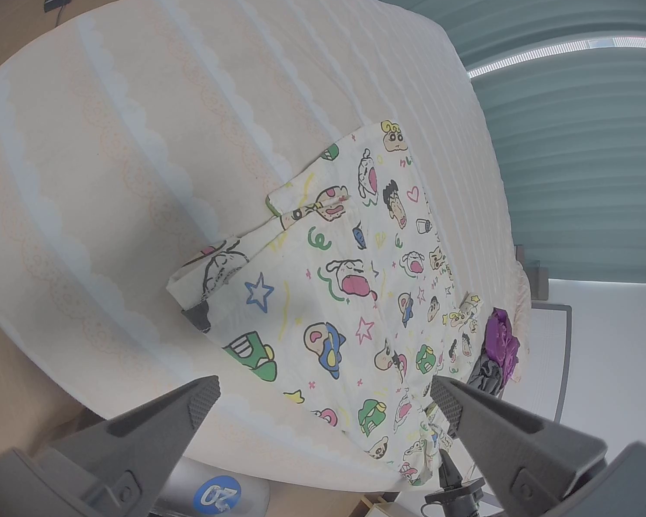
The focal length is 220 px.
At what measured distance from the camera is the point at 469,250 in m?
0.489

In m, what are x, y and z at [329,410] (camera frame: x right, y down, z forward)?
(0.006, 0.145, 0.187)

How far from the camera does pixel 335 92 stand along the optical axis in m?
0.222

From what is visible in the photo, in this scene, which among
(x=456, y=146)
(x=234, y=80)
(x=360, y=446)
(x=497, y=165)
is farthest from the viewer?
(x=497, y=165)

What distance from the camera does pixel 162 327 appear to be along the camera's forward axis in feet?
0.381

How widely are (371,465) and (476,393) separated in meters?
0.304

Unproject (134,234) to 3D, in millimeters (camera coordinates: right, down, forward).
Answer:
(-111, -16, 109)

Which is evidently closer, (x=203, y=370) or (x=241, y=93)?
(x=203, y=370)

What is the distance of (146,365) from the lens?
108 mm

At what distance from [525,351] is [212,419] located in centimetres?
178.6

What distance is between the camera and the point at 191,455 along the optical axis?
116mm

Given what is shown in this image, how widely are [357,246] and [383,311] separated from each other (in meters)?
0.099

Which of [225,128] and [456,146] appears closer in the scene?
[225,128]

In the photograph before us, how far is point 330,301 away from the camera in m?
0.187

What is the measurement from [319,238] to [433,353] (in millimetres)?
300

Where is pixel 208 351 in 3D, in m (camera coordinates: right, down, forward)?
(-0.077, 0.061, 0.133)

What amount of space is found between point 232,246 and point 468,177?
626mm

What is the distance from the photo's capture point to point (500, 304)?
0.818 metres

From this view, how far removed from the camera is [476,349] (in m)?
0.567

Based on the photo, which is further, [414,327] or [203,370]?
[414,327]

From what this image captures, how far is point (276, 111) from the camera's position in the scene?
176 millimetres

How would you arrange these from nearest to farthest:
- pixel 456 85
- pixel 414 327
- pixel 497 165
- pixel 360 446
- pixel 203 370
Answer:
pixel 203 370, pixel 360 446, pixel 414 327, pixel 456 85, pixel 497 165

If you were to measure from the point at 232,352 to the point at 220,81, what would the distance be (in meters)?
0.203
